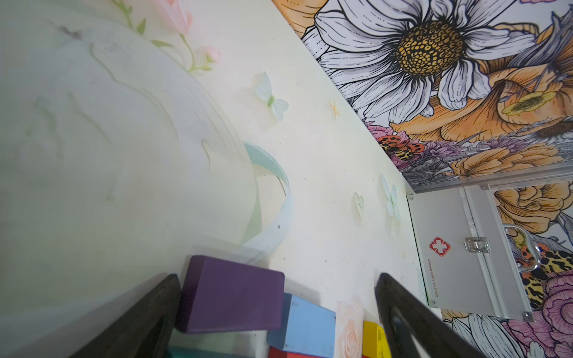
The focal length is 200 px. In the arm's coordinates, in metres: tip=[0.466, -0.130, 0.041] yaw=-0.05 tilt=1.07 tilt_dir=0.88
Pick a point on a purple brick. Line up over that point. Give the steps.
Purple brick: at (229, 295)
Going straight down, the gripper lands at: (249, 280)
Error right in the image ≈ -0.013 m
Error up in the image ≈ -0.005 m
Image right, in the arm's axes = (cos(yaw), sin(yaw)) = (cos(-0.05), sin(-0.05)) = (0.999, -0.050)
Image up, in the arm's axes = (-sin(yaw), cos(yaw)) = (0.050, 0.999)
Move = error right × image right + error up × image up = -0.013 × (0.999, -0.050) + (-0.005) × (0.050, 0.999) = (-0.013, -0.004) m
New position = tip + move = (0.466, -0.130) + (-0.013, -0.004) = (0.453, -0.134) m
Length of the move = √((-0.013)² + (-0.004)²) = 0.014 m
Lined up to begin with (within 0.02 m)? 0.014 < 0.02, so yes
